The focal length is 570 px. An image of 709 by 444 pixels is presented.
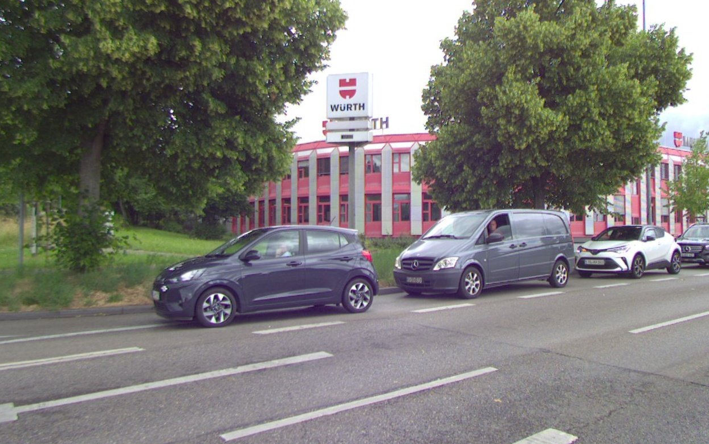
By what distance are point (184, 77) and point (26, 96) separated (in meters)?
3.09

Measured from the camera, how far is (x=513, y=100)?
1601cm

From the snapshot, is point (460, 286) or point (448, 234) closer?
point (460, 286)

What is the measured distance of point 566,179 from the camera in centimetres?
2022

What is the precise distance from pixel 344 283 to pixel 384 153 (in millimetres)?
31494

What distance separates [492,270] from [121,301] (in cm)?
733

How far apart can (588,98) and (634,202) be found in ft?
96.1

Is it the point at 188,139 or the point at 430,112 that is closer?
the point at 188,139

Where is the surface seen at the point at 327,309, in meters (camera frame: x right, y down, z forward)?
(-0.46, 1.47, 10.02)

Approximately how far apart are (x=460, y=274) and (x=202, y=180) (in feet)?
23.2

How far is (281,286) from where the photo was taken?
8.87 metres

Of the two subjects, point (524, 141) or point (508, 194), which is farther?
point (508, 194)

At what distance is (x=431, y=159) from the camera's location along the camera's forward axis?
20.4 meters

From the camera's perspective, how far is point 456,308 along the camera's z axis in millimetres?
9542

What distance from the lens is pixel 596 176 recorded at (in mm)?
20541

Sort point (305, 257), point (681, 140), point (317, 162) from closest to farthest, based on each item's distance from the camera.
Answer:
point (305, 257) < point (317, 162) < point (681, 140)

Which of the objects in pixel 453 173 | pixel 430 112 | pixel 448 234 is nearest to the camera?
pixel 448 234

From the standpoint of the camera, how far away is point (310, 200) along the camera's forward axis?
4369 centimetres

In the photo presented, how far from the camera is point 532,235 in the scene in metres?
12.6

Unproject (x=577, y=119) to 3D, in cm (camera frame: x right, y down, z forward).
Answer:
(681, -300, 1695)

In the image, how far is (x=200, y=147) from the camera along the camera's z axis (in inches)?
453

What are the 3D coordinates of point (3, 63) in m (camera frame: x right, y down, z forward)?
(-6.14, -2.67, 10.12)

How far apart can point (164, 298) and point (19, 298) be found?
397 cm
